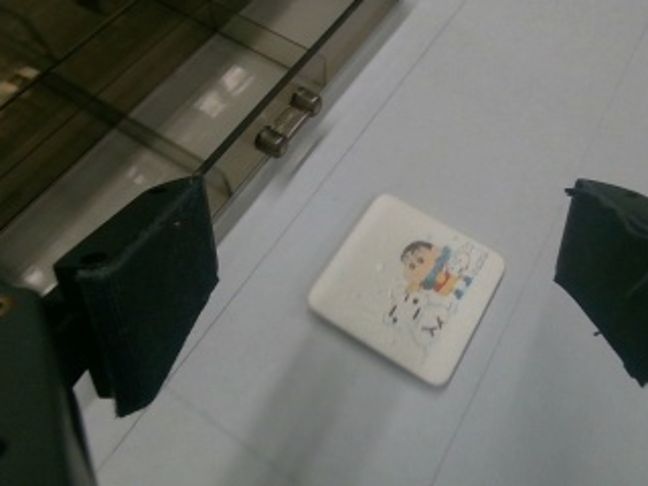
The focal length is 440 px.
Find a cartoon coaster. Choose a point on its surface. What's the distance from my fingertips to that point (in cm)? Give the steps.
Where the fingertips would meet: at (378, 224), depth ~ 10.8 cm
Cartoon coaster: at (403, 288), depth ~ 16.4 cm
Forward = object depth - fingertip depth = 16.4 - 10.8 = 5.6 cm
Right of the fingertips ~ 1.2 cm
Down from the fingertips ~ 2.2 cm
Distance = sqrt(forward**2 + right**2 + down**2) = sqrt(5.6**2 + 1.2**2 + 2.2**2) = 6.1 cm
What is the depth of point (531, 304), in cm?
16.7
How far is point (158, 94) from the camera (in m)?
0.205
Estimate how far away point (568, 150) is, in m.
0.199
